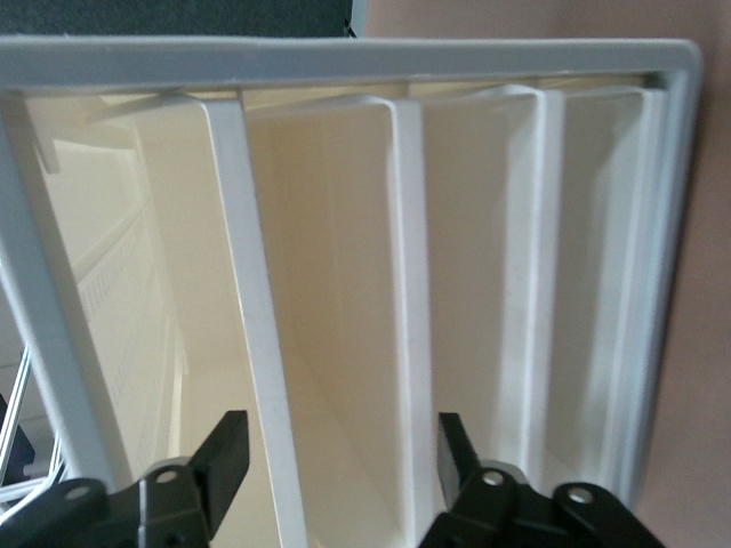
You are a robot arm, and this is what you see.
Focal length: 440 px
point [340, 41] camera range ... 15 centimetres
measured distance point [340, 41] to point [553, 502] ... 15 centimetres
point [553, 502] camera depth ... 11 centimetres
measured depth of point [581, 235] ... 25 centimetres
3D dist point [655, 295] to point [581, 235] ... 5 centimetres
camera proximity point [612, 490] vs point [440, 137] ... point [440, 137]
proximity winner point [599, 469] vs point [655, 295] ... point [655, 295]
